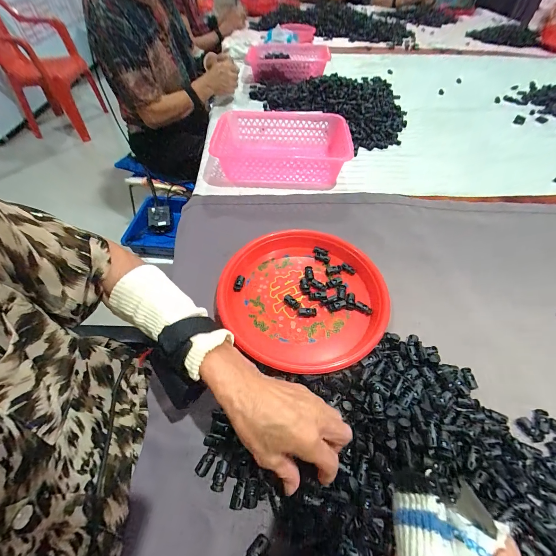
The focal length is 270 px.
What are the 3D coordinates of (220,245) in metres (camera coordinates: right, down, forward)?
(-0.126, -0.071, 0.599)

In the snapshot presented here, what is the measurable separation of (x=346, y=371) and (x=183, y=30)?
3.930 feet

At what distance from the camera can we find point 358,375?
1.132 ft

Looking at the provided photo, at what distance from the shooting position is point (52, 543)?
0.22 metres

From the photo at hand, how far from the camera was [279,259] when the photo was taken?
1.618 feet

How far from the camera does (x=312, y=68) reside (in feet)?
3.30

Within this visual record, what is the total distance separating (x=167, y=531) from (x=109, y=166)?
2164 millimetres

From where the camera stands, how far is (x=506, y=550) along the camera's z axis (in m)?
0.13

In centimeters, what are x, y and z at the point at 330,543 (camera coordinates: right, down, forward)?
(5.0, 25.6, 26.2)

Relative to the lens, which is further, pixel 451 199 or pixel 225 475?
pixel 451 199

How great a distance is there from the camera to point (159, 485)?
0.29 meters

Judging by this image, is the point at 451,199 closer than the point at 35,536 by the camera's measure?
No

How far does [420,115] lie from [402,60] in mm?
646

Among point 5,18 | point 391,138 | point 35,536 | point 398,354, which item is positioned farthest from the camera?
point 5,18

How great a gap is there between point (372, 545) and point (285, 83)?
1.27 m

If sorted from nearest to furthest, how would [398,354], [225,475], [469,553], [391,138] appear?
[469,553] < [225,475] < [398,354] < [391,138]

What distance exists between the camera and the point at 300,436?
23.0 centimetres

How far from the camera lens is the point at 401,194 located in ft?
2.03

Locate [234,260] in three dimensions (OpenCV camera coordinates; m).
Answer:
(-0.072, -0.029, 0.456)

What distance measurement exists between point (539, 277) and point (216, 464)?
60.3 cm

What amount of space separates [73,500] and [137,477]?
71mm

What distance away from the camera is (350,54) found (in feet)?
4.32
